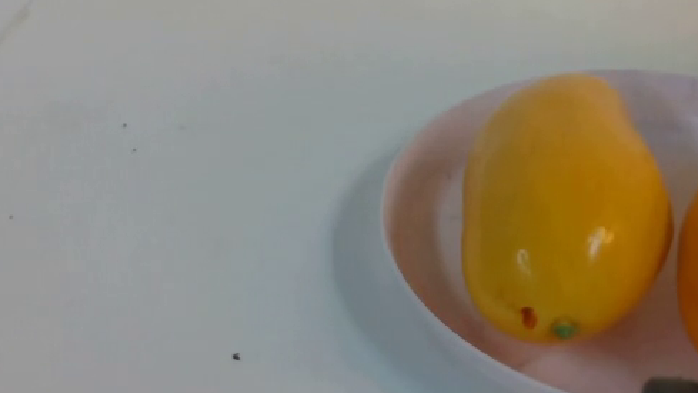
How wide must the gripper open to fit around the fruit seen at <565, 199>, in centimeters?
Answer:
Approximately 6.1 centimetres.
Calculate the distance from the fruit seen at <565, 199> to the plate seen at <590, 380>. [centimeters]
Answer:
Approximately 6.2 centimetres.
